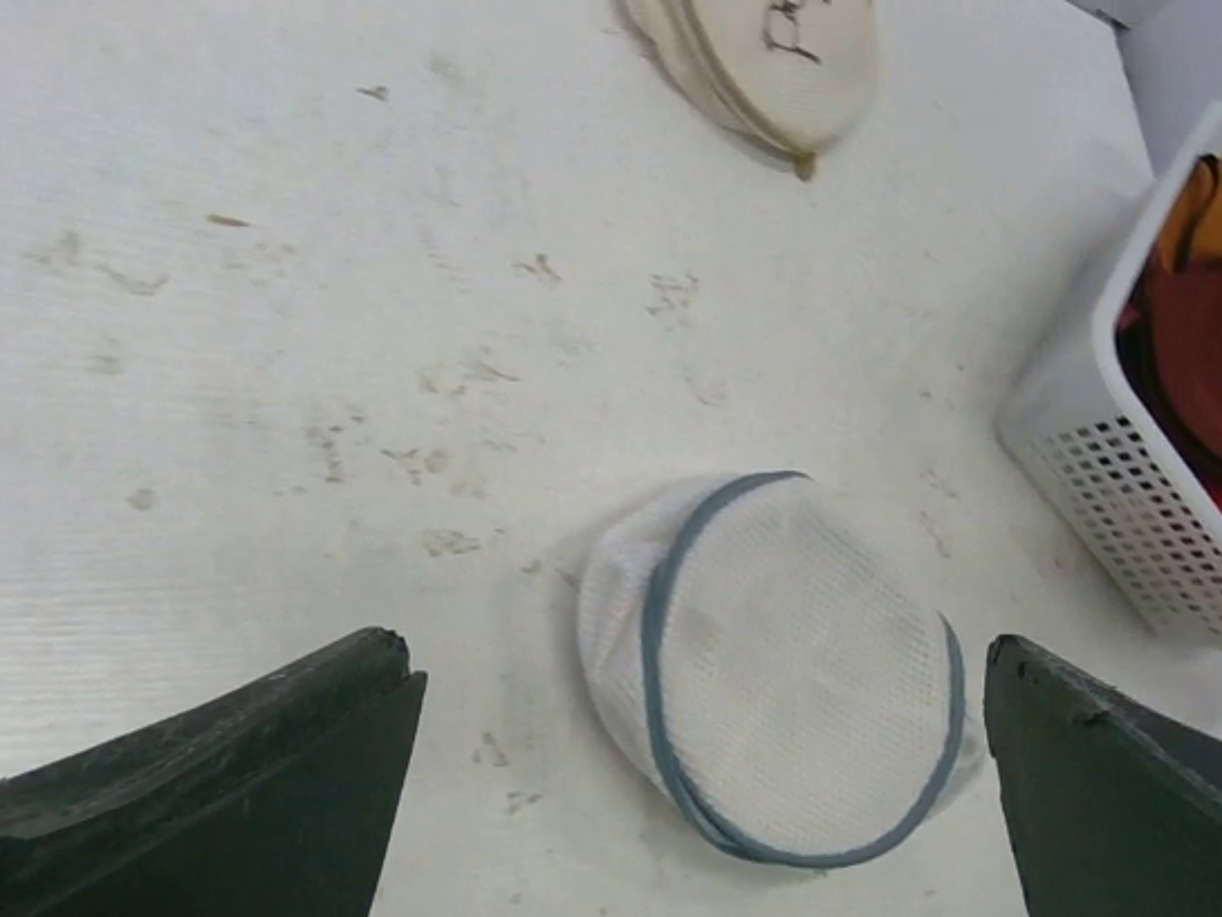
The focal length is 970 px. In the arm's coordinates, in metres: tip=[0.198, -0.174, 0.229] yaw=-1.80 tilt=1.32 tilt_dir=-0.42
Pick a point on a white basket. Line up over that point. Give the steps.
White basket: pixel (1099, 460)
Spot straight below the gripper: (316, 784)
Gap right in the picture ≈ 0.364 m
Gap up in the picture ≈ 0.195 m
Picture right, in the arm's axes = (cos(yaw), sin(yaw)) = (cos(-1.80), sin(-1.80)) = (-0.227, -0.974)
Picture up, in the arm's axes = (-sin(yaw), cos(yaw)) = (0.974, -0.227)
Move = gap right · picture right + gap up · picture up = 0.364 · (-0.227, -0.974) + 0.195 · (0.974, -0.227) = (0.107, -0.399) m
New position = tip + move = (0.198, -0.174) + (0.107, -0.399) = (0.305, -0.573) m
Length of the move = √(0.107² + (-0.399)²) = 0.413 m
Lined up before moving (within 0.02 m)? 0.413 ≥ 0.02, so no
